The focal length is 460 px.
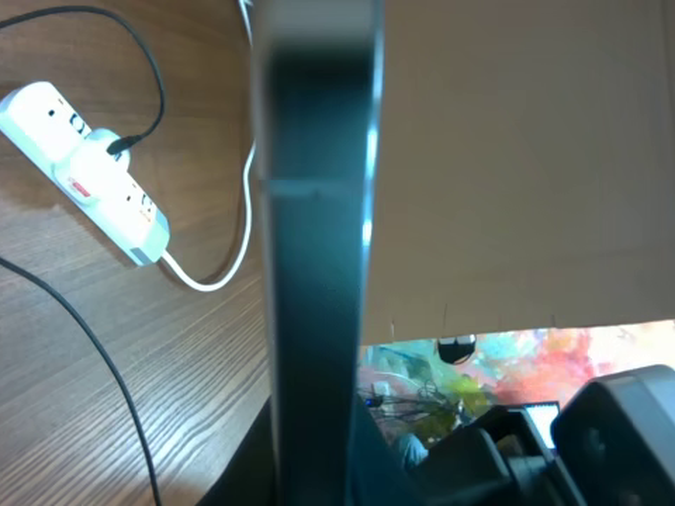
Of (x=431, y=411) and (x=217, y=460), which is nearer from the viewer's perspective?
(x=217, y=460)

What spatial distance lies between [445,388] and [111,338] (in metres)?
2.24

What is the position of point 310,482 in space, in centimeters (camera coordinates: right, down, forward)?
(-0.4, 3.3, 6.4)

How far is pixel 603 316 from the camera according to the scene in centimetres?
87.8

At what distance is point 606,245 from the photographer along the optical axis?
2.766 ft

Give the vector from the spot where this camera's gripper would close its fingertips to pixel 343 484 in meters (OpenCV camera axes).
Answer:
(0.006, -0.001, -0.030)

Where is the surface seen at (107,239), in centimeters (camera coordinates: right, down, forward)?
(-24.3, -1.4, 47.0)

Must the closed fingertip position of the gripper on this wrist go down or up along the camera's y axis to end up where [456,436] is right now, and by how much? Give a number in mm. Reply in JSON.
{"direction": "down", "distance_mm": 37}

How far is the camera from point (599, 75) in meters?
0.78

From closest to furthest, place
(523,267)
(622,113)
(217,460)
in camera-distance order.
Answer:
1. (217,460)
2. (622,113)
3. (523,267)

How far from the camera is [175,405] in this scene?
528mm

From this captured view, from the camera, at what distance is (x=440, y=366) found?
8.055ft

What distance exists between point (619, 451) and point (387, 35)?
2.832 feet

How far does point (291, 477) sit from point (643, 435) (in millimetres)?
107

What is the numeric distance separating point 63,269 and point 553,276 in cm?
81.8

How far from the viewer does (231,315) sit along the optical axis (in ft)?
2.15

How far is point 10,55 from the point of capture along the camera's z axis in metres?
0.40

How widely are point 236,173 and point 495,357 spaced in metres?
2.08

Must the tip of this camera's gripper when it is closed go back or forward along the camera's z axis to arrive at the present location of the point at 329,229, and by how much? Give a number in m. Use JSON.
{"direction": "back", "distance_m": 0.047}

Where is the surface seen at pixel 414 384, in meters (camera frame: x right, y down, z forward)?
(0.413, 0.714, 2.492)

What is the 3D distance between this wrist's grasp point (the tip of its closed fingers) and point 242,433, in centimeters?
60.8

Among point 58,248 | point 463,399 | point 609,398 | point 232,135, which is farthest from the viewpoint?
point 463,399

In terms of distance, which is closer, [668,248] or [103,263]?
[103,263]

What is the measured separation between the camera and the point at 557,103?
2.639ft

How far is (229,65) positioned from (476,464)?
737 millimetres

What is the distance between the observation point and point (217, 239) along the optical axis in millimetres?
650

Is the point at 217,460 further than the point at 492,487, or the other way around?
the point at 217,460
